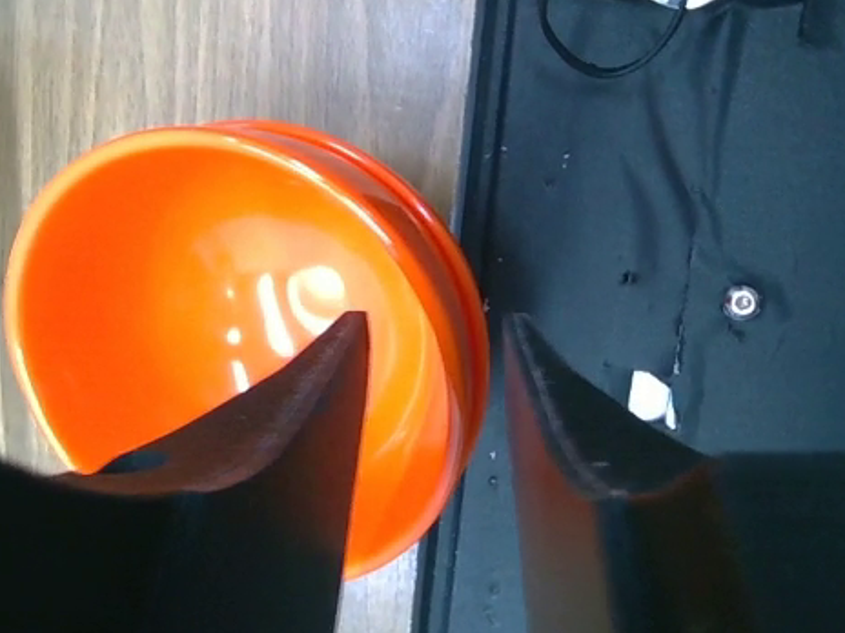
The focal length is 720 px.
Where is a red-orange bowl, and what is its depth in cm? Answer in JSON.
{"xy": [188, 288], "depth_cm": 19.5}
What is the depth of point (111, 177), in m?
0.157
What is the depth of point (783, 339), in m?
0.205
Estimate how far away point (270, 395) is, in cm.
9.9
